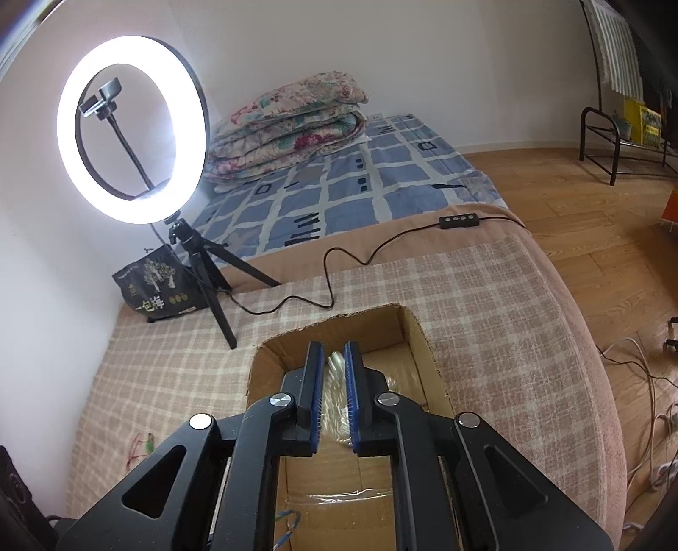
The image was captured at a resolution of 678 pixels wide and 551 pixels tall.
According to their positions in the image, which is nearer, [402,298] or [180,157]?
[180,157]

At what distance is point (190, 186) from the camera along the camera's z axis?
0.247 meters

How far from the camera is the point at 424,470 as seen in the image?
4.7cm

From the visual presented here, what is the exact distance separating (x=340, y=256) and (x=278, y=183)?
56.4 centimetres

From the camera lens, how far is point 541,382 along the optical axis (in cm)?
18.6

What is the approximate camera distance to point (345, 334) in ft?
0.900

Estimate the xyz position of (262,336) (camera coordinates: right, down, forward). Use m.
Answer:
(-0.105, 0.080, 0.368)

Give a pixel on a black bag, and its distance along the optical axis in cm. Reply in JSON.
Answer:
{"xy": [158, 292], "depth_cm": 44.3}

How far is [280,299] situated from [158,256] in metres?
0.245

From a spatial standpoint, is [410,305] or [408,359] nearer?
[408,359]

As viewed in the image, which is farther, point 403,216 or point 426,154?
point 426,154

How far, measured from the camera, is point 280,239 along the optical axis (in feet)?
1.886

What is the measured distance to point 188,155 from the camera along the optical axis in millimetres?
215

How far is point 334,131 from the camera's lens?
86.7 cm

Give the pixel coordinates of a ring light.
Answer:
(131, 126)

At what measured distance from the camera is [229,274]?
51.4cm

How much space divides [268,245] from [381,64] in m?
1.158

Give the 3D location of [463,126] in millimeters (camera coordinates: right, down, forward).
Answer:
(741, -883, 1162)

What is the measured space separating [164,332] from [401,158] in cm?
77.7
